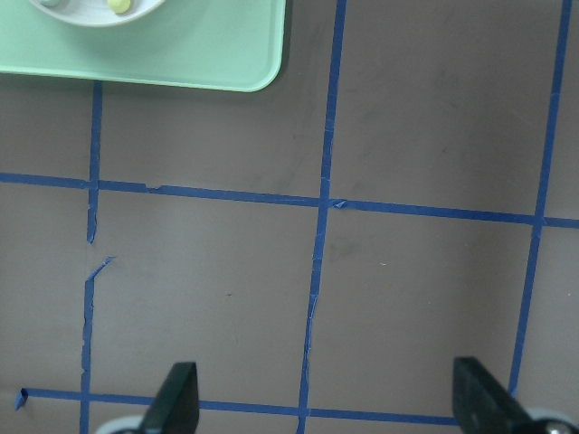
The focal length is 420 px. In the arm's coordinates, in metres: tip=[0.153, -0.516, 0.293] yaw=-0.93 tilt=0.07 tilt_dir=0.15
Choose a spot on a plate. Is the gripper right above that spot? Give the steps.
Plate: pixel (81, 13)
Going straight down, the gripper lands at: (296, 260)
Offset right in the image ≈ -0.209 m
Offset up in the image ≈ 0.257 m
Image right, in the arm's axes = (cos(yaw), sin(yaw)) = (cos(-0.93), sin(-0.93)) = (0.598, -0.802)
Image up, in the arm's axes = (-sin(yaw), cos(yaw)) = (0.802, 0.598)
Move = offset right · image right + offset up · image up = -0.209 · (0.598, -0.802) + 0.257 · (0.802, 0.598) = (0.081, 0.321) m
Goal = tip + move = (0.153, -0.516) + (0.081, 0.321) = (0.234, -0.195) m
Distance to move = √(0.081² + 0.321²) = 0.331 m
Lined up (within 0.02 m)? 0.331 ≥ 0.02, so no
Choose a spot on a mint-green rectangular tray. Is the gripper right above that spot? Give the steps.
Mint-green rectangular tray: pixel (212, 44)
Going straight down, the gripper lands at: (296, 260)
Offset right in the image ≈ -0.080 m
Offset up in the image ≈ 0.224 m
Image right, in the arm's axes = (cos(yaw), sin(yaw)) = (cos(-0.93), sin(-0.93)) = (0.598, -0.802)
Image up, in the arm's axes = (-sin(yaw), cos(yaw)) = (0.802, 0.598)
Move = offset right · image right + offset up · image up = -0.080 · (0.598, -0.802) + 0.224 · (0.802, 0.598) = (0.132, 0.198) m
Goal = tip + move = (0.153, -0.516) + (0.132, 0.198) = (0.285, -0.318) m
Distance to move = √(0.132² + 0.198²) = 0.238 m
Lined up (within 0.02 m)? 0.238 ≥ 0.02, so no
